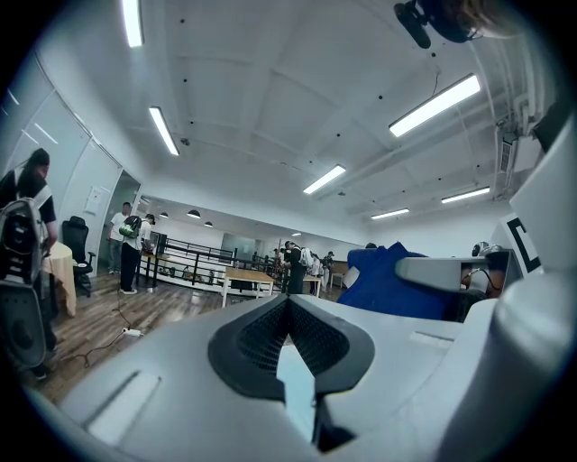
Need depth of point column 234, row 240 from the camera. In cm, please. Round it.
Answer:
roughly 617 cm
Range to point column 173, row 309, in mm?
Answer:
roughly 1670 mm
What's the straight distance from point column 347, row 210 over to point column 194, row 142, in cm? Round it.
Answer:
roughly 558 cm
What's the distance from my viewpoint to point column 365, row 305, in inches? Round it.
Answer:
roughly 5 in
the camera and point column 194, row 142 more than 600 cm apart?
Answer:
no
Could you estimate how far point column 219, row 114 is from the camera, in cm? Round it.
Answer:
roughly 206 cm
